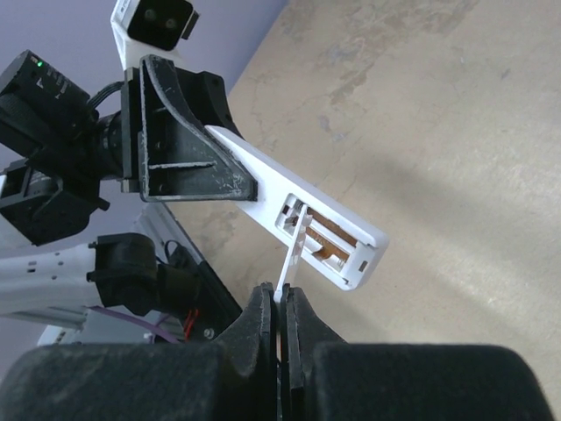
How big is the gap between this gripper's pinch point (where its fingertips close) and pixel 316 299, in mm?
277

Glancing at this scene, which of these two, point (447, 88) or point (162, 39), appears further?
point (447, 88)

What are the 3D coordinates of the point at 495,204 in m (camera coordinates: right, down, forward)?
(0.184, -0.005, 0.322)

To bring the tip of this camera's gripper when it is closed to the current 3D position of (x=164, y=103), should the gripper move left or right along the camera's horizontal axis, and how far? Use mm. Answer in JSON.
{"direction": "left", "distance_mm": 77}

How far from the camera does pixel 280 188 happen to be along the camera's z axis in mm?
226

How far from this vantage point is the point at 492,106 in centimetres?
35.8

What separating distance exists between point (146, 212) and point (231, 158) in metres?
0.565

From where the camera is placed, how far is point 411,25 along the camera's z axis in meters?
0.469

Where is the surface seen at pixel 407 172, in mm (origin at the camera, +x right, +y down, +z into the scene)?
(132, -40, 394)

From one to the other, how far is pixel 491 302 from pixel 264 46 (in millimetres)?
583

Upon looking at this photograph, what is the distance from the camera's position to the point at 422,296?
33.5 centimetres

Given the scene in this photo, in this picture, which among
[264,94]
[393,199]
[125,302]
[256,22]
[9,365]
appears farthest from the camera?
[9,365]

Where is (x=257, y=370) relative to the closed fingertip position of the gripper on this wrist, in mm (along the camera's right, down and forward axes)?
(-3, -11, -107)

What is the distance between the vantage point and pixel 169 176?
0.267m

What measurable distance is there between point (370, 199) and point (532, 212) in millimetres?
154

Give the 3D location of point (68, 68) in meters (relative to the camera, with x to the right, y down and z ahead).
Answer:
(-0.334, -0.223, 0.603)

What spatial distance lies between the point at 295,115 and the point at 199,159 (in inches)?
13.08

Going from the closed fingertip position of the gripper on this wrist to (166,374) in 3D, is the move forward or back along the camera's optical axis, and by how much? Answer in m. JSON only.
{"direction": "back", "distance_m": 0.116}

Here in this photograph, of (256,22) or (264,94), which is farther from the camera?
(256,22)

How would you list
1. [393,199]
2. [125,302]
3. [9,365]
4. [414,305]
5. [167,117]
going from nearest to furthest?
[167,117] → [414,305] → [393,199] → [125,302] → [9,365]

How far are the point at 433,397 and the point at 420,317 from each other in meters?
0.328

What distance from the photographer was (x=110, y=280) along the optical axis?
0.433m

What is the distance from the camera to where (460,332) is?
0.995 feet

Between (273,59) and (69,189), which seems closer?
(69,189)

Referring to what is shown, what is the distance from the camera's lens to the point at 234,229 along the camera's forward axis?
55.6 cm

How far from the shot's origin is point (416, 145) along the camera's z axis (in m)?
0.399

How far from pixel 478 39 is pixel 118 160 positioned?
0.375 m
